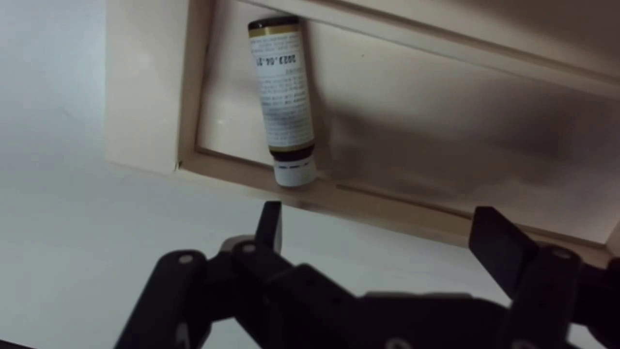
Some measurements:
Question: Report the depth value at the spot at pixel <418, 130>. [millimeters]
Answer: It's about 184 millimeters away.

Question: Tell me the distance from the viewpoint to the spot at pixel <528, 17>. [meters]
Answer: The camera is 0.154 meters from the spot at pixel <528, 17>.

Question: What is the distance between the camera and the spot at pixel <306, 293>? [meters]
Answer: That's 0.087 meters.

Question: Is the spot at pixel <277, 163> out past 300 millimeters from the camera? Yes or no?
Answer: no

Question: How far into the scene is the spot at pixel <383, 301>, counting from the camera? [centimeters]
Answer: It's 9.1 centimeters away.

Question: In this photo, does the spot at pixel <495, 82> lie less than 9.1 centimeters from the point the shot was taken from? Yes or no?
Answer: no

